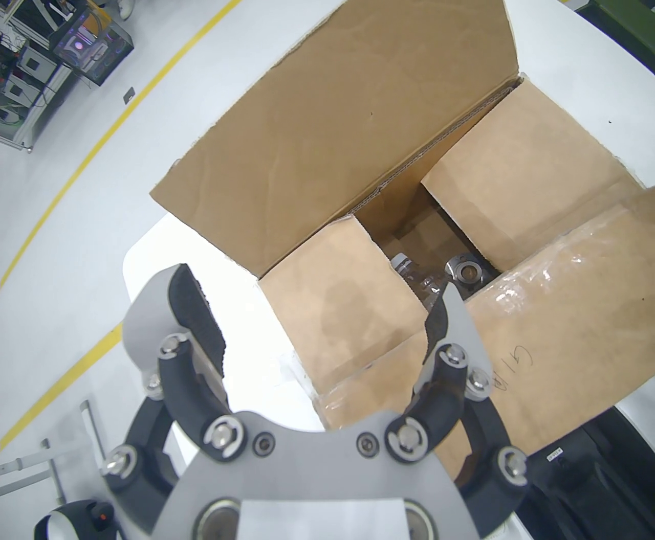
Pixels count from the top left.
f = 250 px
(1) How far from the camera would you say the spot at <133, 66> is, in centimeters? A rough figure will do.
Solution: 174 centimeters
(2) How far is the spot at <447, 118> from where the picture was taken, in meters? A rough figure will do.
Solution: 0.21 meters
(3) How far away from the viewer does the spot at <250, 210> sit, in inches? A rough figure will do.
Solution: 8 inches
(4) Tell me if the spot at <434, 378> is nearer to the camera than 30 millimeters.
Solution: No
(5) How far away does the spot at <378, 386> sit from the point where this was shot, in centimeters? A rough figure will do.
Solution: 19 centimeters
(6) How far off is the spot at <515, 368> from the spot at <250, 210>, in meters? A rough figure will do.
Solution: 0.24 meters
